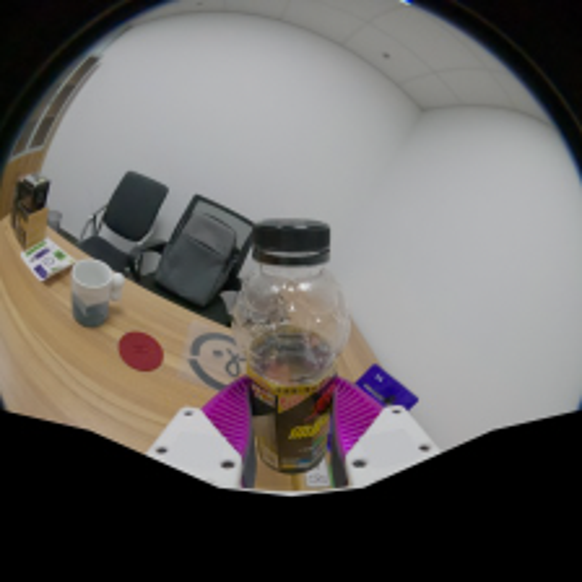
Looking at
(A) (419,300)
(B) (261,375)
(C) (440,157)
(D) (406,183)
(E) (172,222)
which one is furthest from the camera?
(E) (172,222)

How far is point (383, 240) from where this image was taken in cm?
129.9

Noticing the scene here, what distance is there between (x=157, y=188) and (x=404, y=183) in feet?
5.207

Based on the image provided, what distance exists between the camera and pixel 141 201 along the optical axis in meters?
1.047

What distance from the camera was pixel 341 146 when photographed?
1377 mm

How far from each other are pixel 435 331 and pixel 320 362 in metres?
0.922

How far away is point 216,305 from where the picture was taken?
115.1cm

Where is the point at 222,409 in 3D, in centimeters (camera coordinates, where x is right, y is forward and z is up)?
(-3.5, 9.9, -6.0)

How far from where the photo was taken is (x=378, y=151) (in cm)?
142.2

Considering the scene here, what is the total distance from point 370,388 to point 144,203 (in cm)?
140.7

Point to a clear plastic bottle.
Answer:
(287, 339)

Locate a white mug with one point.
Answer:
[94,292]

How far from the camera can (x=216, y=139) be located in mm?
1211

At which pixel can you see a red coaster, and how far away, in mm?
(144, 344), 342 mm

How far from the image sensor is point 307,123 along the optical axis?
50.01 inches

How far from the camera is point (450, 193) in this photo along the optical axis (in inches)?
36.06

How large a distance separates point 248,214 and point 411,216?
3.469 ft

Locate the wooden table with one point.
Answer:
(105, 365)

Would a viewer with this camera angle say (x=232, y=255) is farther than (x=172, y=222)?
No

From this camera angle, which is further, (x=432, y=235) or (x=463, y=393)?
(x=432, y=235)

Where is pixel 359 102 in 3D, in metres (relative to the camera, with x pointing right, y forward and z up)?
(0.522, 1.230, 1.449)
